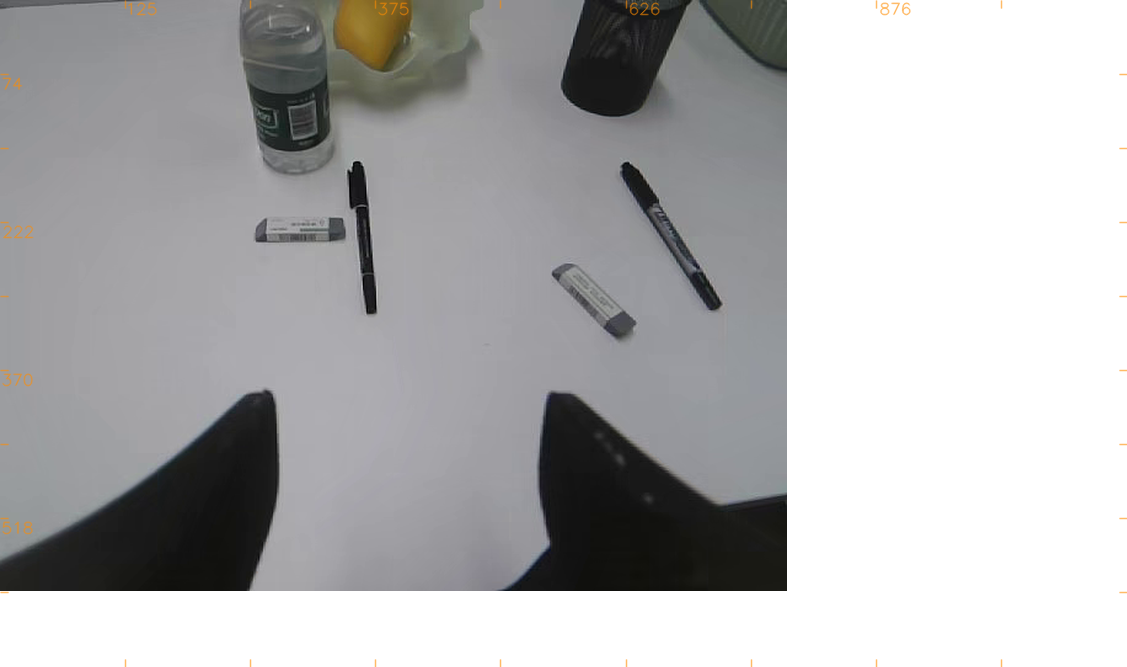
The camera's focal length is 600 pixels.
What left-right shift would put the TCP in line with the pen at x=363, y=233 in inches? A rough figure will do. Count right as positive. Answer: -1
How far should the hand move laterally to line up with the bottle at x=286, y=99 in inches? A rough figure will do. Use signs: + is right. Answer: -3
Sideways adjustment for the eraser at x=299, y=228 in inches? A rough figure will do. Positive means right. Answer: -3
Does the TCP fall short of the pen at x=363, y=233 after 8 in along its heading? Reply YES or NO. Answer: YES
